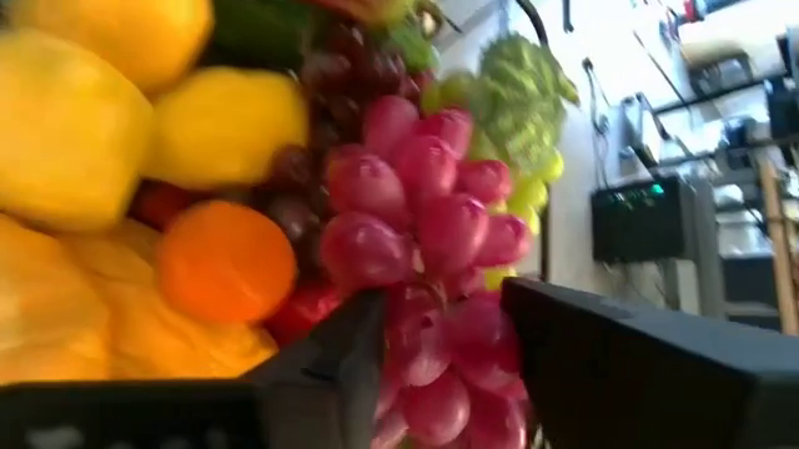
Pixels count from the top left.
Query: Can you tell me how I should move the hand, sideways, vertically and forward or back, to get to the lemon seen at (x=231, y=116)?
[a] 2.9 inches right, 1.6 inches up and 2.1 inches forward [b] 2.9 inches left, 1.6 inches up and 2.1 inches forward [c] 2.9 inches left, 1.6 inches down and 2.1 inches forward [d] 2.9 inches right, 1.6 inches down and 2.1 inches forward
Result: b
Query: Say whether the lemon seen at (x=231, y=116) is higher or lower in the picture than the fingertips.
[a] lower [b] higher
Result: b
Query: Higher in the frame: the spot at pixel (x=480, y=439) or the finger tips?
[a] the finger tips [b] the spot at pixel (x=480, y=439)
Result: a
